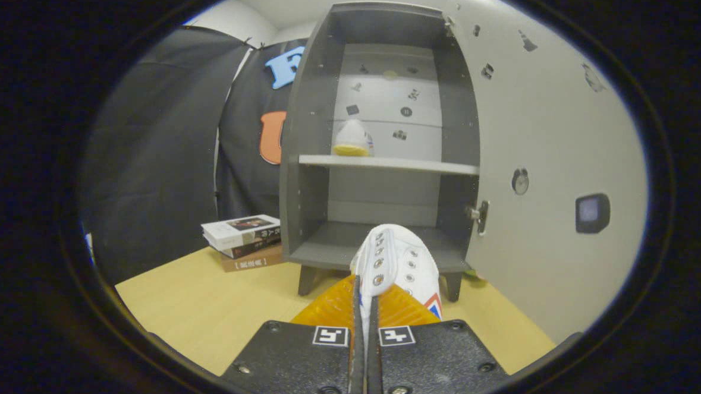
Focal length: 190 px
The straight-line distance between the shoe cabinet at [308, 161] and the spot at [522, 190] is 13.8 inches.
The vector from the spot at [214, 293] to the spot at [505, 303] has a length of 27.4 inches.
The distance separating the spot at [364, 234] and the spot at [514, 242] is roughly 14.4 inches.
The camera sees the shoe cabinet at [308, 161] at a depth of 13.8 inches.
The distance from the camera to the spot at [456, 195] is 16.5 inches.
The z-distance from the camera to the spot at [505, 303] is 10.6 inches.
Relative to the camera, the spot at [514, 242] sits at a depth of 7.1 inches.
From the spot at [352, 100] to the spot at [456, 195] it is 18.1 inches.
